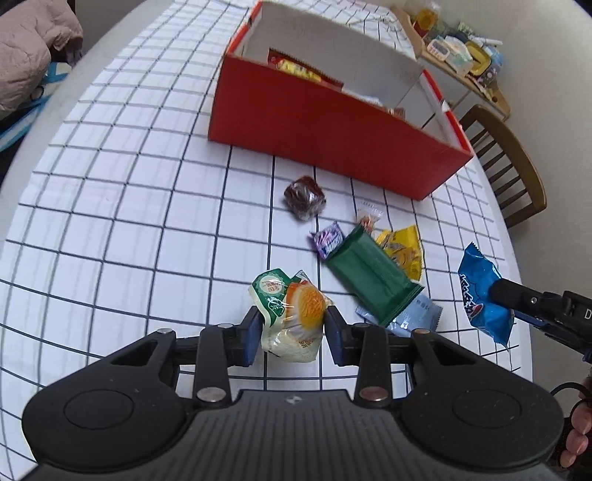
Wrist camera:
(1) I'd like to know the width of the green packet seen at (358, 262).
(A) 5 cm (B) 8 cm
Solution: A
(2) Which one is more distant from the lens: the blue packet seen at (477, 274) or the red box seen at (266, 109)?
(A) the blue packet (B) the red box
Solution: B
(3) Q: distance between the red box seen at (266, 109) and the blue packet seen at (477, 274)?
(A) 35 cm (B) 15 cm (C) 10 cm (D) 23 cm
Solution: D
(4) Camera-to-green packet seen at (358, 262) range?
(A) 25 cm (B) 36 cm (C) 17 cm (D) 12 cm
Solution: A
